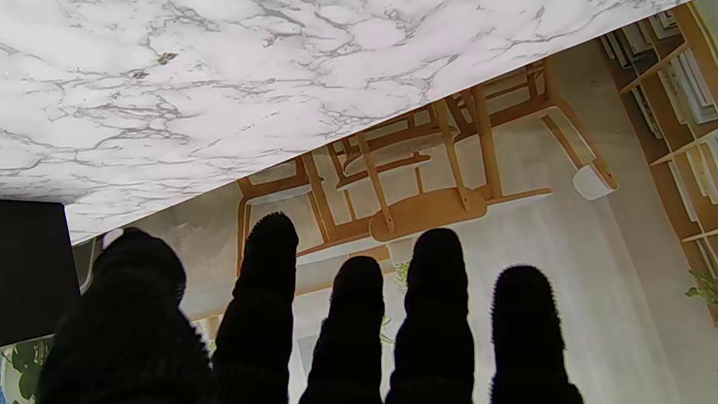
(1) How far away from the viewer does the spot at pixel (327, 122) sit?
Options: 447 mm | 209 mm | 956 mm | 97 mm
Solution: 447 mm
(2) What's the spatial distance between the spot at pixel (518, 90) and the spot at pixel (128, 311)?
Options: 688 mm | 388 mm
Solution: 688 mm
(3) Looking at this photo, is the spot at pixel (470, 124) or the spot at pixel (285, 140) farther from where the picture was taken?
Options: the spot at pixel (285, 140) | the spot at pixel (470, 124)
Solution: the spot at pixel (470, 124)
(4) Who is nearer to the camera, the spot at pixel (128, 311) or the spot at pixel (661, 129)?
Options: the spot at pixel (661, 129) | the spot at pixel (128, 311)
Solution: the spot at pixel (128, 311)
(5) Depth estimate for the spot at pixel (511, 112), please.
Options: 3148 mm | 1440 mm | 659 mm | 6882 mm
Solution: 659 mm
